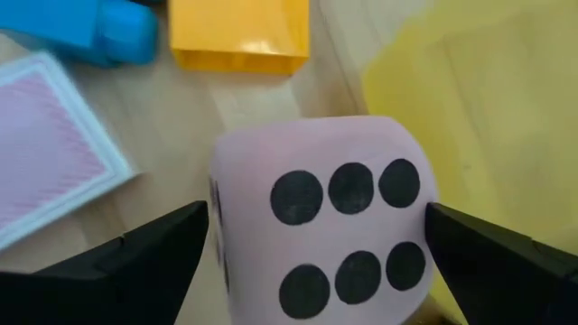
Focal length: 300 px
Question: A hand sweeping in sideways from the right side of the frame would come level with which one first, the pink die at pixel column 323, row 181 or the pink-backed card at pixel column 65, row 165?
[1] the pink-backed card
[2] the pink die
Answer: 2

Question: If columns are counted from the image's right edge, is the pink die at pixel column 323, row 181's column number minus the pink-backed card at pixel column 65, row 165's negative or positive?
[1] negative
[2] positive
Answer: 1

